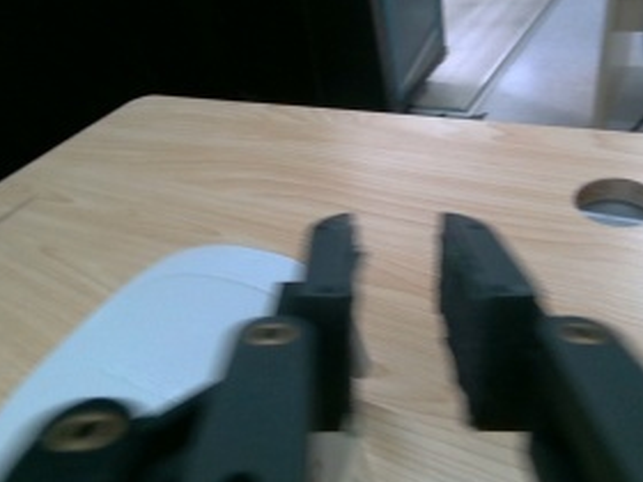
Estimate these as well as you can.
pixel (554, 395) range from camera = 2.5 in
pixel (398, 226) range from camera = 12.9 in
pixel (543, 329) range from camera = 2.8 in
pixel (462, 5) range from camera = 107.7 in
pixel (595, 361) range from camera = 2.4 in
pixel (403, 423) range from camera = 8.8 in
measured distance pixel (595, 361) to pixel (398, 226) = 10.5 in
camera-to-pixel (531, 90) distance = 71.6 in
